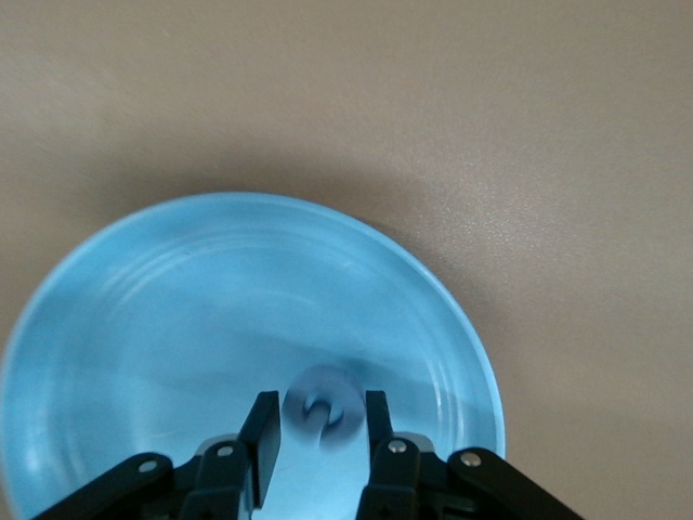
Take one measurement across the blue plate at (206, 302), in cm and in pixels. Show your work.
Real size ≈ 18.4 cm
Edges: (7, 356), (485, 356)
Size in pixels = 485 - 7 = 478 px
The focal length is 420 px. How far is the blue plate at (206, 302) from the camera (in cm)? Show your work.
Distance = focal length × real size / size in pixels = 420 × 18.4 / 478 = 16.2 cm
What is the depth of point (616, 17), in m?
0.161
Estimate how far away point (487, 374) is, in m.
0.157
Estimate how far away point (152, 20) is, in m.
0.166
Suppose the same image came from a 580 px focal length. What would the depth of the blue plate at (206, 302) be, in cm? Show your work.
Distance = focal length × real size / size in pixels = 580 × 18.4 / 478 = 22.3 cm
